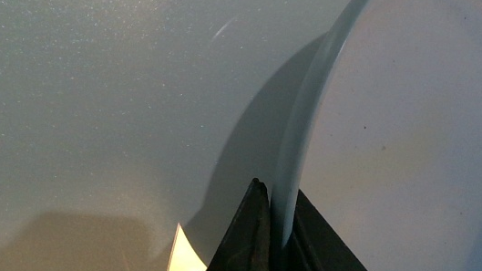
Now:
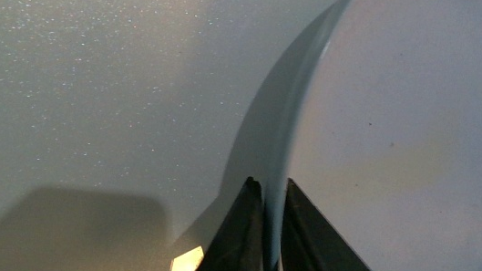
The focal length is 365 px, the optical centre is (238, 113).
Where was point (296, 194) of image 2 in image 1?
on the gripper
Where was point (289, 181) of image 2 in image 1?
on the gripper
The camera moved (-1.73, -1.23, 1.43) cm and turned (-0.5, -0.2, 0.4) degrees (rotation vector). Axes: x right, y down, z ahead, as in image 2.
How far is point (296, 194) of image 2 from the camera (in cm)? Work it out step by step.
In image 1: it moves with the camera, so can't triangulate
Depth ≈ 8.9 cm
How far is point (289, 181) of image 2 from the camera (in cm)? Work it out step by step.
In image 1: it moves with the camera, so can't triangulate
Depth ≈ 9.5 cm
